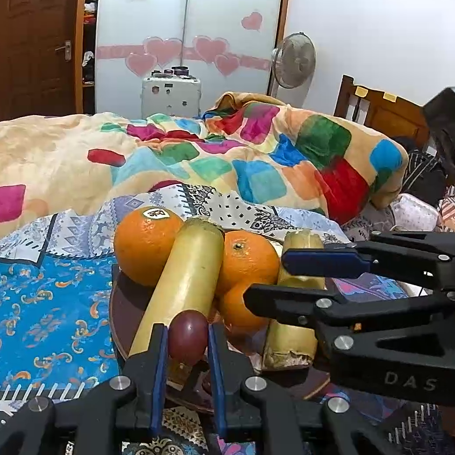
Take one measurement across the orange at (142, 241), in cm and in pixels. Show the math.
Physical span ≈ 5.7 cm
Edges: (128, 276), (157, 207)
Span in pixels = sqrt((157 - 128)^2 + (276 - 207)^2) = 75 px
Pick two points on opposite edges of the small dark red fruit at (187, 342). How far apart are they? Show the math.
Physical span ≈ 2.5 cm
Edges: (186, 364), (189, 310)
Span in pixels = sqrt((189 - 186)^2 + (364 - 310)^2) = 54 px
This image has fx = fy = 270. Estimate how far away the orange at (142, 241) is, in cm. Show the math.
Distance = focal length * physical span / span in pixels = 270 * 5.7 / 75 = 20.5 cm
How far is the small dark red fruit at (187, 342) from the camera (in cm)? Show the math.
Distance = focal length * physical span / span in pixels = 270 * 2.5 / 54 = 12.5 cm
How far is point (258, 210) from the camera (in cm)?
39.6
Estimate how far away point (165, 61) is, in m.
1.503
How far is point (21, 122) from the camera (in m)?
0.609
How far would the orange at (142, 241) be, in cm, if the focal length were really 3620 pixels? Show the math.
Distance = focal length * physical span / span in pixels = 3620 * 5.7 / 75 = 275.1 cm
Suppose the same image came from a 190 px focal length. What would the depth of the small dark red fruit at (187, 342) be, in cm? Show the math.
Distance = focal length * physical span / span in pixels = 190 * 2.5 / 54 = 8.8 cm
